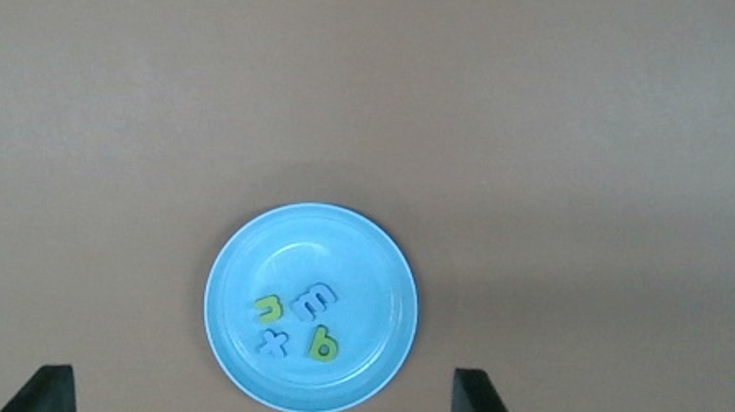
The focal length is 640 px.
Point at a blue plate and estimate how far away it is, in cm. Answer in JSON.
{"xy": [251, 363], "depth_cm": 61.5}
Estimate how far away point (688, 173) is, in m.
0.620
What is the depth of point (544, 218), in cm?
62.1
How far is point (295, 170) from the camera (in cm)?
62.2
